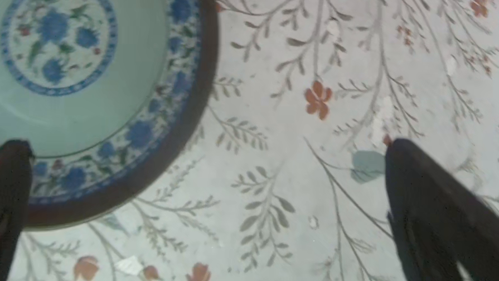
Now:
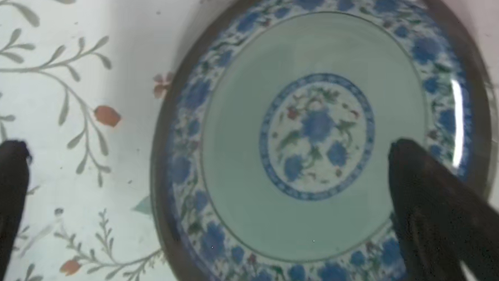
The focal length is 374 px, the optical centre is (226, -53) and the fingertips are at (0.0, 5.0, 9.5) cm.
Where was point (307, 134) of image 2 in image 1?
[48, 39]
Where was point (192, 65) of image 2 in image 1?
out of view
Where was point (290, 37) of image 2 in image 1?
out of view
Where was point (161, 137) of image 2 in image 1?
out of view
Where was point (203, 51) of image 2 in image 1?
out of view
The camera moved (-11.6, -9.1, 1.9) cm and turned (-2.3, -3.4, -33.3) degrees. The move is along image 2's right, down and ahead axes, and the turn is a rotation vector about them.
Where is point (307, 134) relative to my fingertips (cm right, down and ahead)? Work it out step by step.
In image 1: (48, 39)
Lens distortion: small
Corrected for the turn = (48, 39) rotated by (2.3, 3.4, 33.3) degrees = (58, -81)
Shift in x = 58 - 307 = -249 px
Pixels from centre = 58 - 226 = -168 px
Depth = (focal length · move right - pixels from centre · move ahead) / shift = (374 · (-11.6) - (-168) · 1.9) / (-249) = (-4338.4 - (-319.2)) / (-249) = -4019.2 / (-249) = 16.1 cm
Right of the camera ≈ 3.5 cm
Down from the camera ≈ 7.6 cm
Offset = (right, down, depth) - fingertips = (3.5, 7.6, 16.1) - (0.0, 5.0, 9.5) = (3.5, 2.6, 6.6) cm
Between the fingers? no
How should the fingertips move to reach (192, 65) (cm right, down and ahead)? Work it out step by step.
In image 1: out of view, so can't triangulate
Depth by eye ≈ 14.5 cm
Right of the camera ≈ -1.3 cm
Down from the camera ≈ 4.3 cm
Offset = (right, down, depth) - fingertips = (-1.3, 4.3, 14.5) - (0.0, 5.0, 9.5) = (-1.3, -0.7, 5.0) cm
Between the fingers? no
